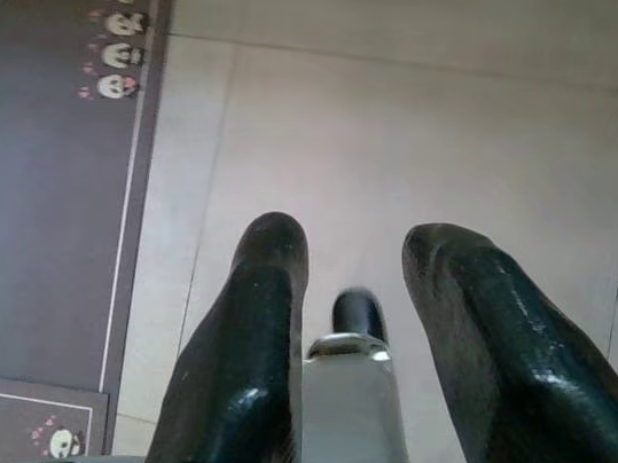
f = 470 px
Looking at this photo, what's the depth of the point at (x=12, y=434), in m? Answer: roughly 0.682 m
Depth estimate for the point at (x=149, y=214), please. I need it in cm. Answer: roughly 68.1 cm
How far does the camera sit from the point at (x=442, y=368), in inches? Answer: roughly 3.3 in
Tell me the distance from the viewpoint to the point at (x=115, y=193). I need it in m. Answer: roughly 0.688 m
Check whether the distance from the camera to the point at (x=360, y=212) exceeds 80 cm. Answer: nope
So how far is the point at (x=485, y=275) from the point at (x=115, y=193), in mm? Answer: roughly 697 mm
